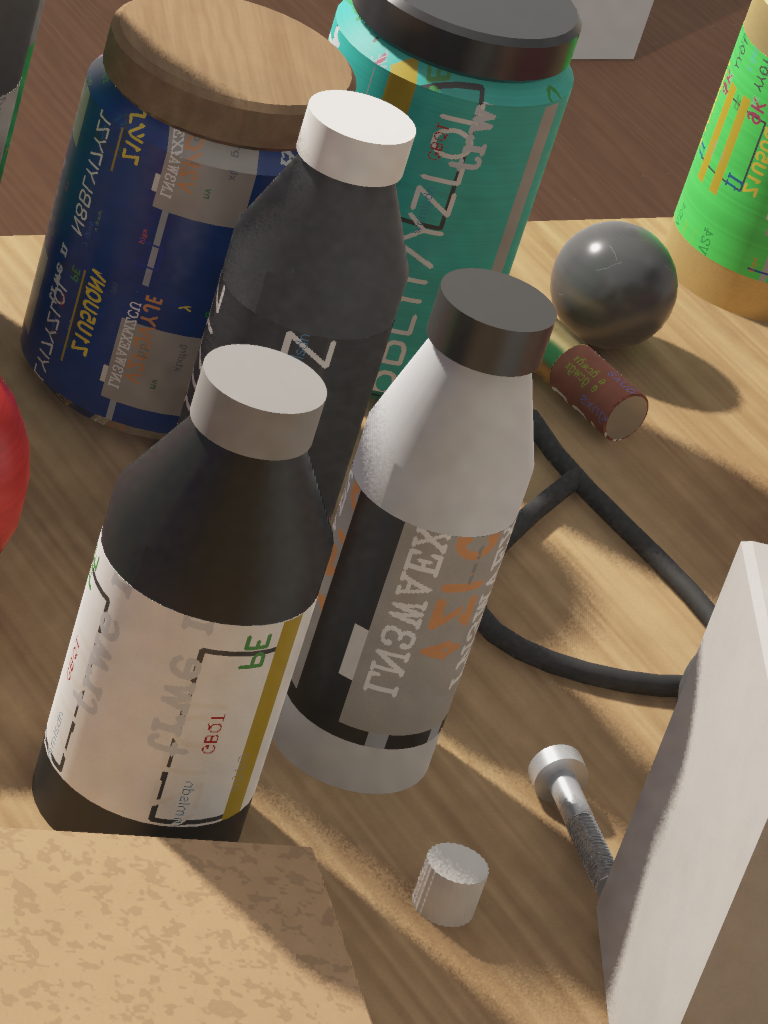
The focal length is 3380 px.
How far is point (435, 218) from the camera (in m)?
1.027
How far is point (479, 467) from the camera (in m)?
0.838
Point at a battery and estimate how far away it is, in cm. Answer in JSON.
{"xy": [591, 385], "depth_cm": 108.3}
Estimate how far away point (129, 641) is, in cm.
80.4
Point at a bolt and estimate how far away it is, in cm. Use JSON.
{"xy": [564, 788], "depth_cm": 89.6}
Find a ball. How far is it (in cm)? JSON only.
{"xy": [614, 284], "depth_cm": 111.1}
